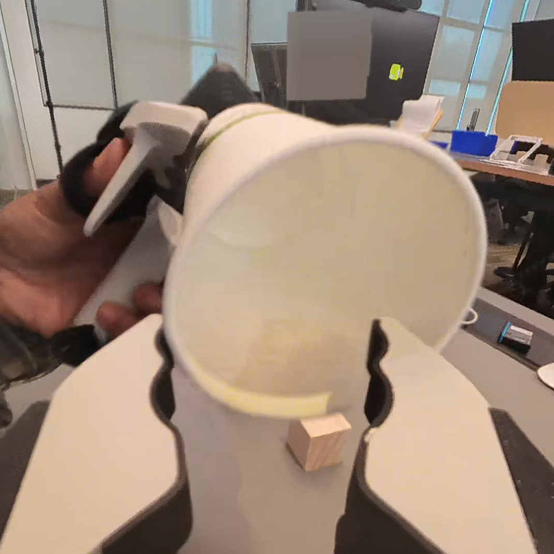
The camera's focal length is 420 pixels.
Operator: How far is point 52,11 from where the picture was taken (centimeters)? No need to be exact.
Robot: 439
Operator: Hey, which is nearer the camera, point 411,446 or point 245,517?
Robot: point 411,446
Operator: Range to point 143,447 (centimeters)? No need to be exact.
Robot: 7
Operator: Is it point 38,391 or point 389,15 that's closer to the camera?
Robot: point 38,391
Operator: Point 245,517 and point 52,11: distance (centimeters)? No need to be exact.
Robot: 529
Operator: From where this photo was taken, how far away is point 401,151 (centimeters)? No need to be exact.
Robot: 10
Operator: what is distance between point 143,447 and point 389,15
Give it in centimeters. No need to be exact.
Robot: 523
